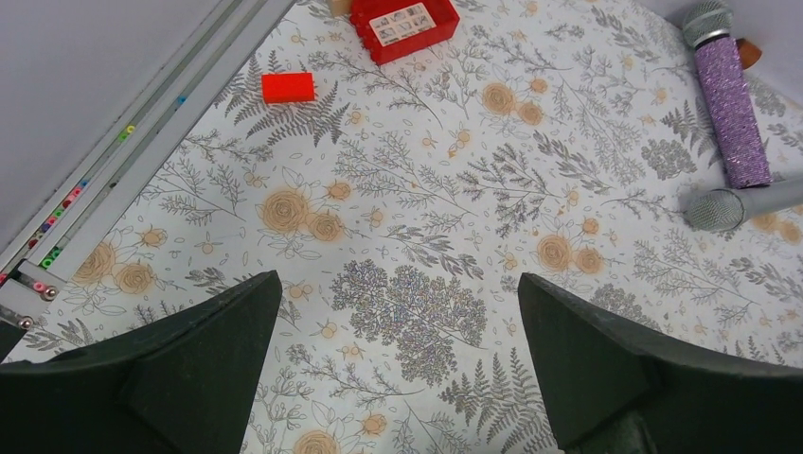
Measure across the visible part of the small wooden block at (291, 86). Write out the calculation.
True size ≈ 5.0 cm
Edges: (263, 88), (314, 86)
Size in pixels = √((314 - 263)² + (88 - 86)²) = 51 px
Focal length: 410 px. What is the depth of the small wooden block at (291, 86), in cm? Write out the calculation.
Depth = focal length × true size / size in pixels = 410 × 5.0 / 51 = 40.2 cm
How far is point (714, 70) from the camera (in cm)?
48.9
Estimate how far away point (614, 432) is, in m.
0.08
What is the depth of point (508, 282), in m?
0.42
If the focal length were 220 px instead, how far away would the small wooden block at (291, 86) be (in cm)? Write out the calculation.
Depth = focal length × true size / size in pixels = 220 × 5.0 / 51 = 21.6 cm
